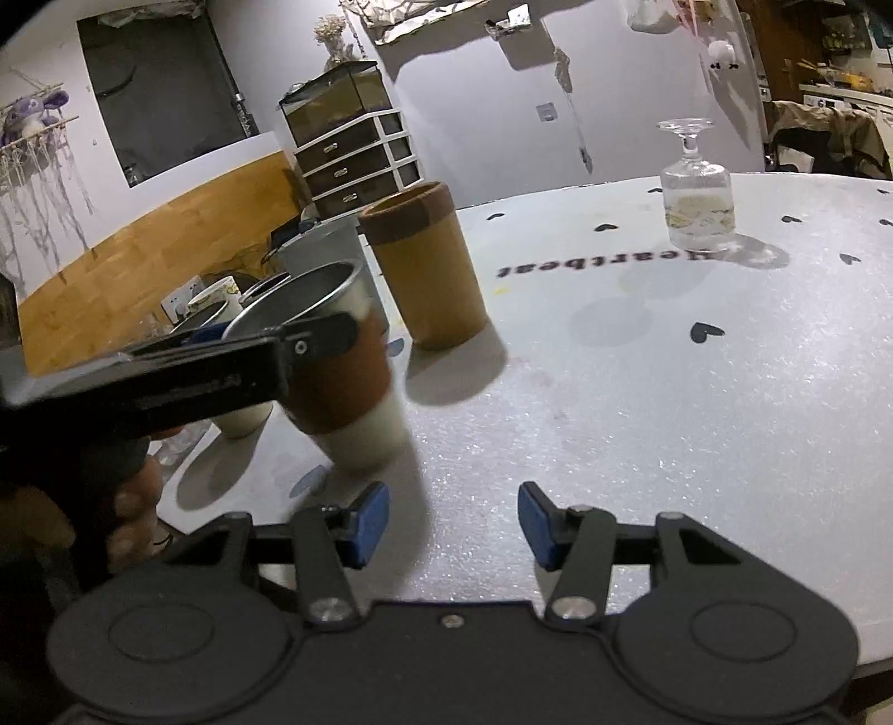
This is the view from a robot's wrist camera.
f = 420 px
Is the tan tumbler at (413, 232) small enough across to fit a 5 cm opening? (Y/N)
N

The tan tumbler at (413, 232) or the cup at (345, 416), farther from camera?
The tan tumbler is deeper.

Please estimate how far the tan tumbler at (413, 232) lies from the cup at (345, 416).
roughly 14.4 cm

